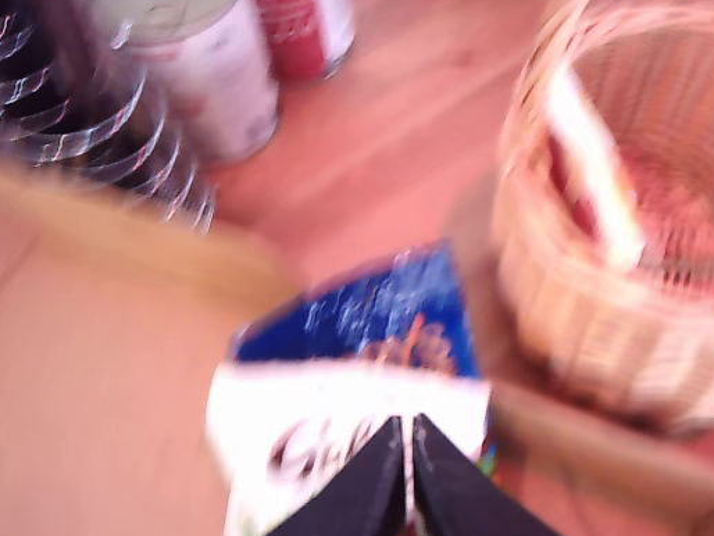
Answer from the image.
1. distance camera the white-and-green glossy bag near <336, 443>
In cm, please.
26.2 centimetres
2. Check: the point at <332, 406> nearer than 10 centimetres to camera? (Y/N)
N
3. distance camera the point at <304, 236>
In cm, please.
43.7 centimetres
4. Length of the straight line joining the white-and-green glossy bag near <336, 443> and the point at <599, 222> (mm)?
146 millimetres
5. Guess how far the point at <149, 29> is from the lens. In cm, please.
39.6 centimetres
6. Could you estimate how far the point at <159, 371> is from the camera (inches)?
13.0 inches
